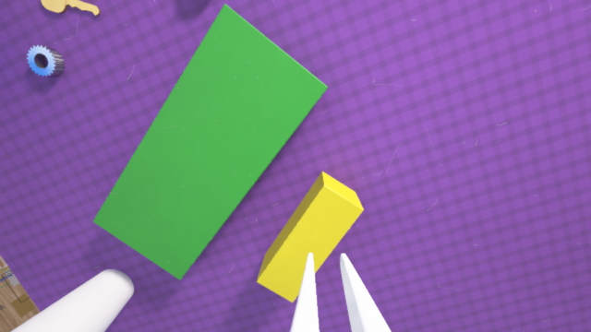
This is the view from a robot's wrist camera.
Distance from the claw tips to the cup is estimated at 28 cm.
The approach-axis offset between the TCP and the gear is 16 cm.
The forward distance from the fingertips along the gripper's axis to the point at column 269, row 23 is 16 cm.
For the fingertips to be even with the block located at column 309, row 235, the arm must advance 9 cm.
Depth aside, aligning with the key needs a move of 25 cm left and 16 cm up.
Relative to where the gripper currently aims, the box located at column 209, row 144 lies 10 cm left and 3 cm up.
